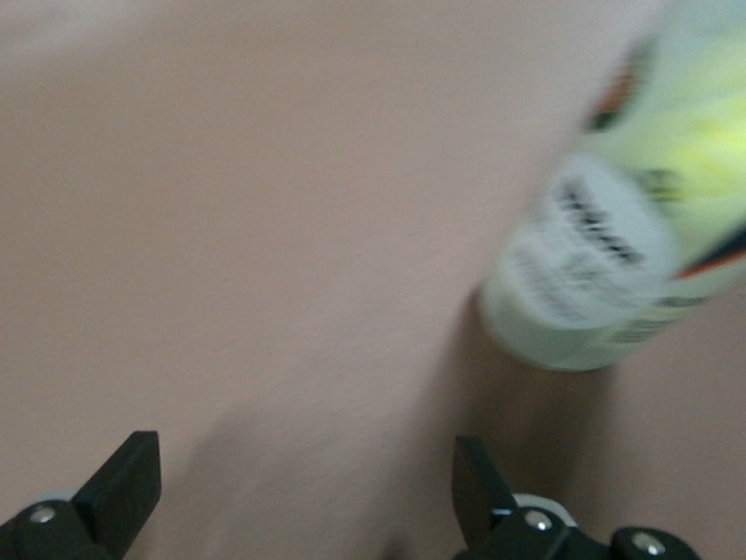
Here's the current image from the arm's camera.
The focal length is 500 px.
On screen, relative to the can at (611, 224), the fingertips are lower.
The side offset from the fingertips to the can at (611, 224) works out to 92 mm right.
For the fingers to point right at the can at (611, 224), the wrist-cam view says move up.
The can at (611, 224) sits 148 mm from the camera.
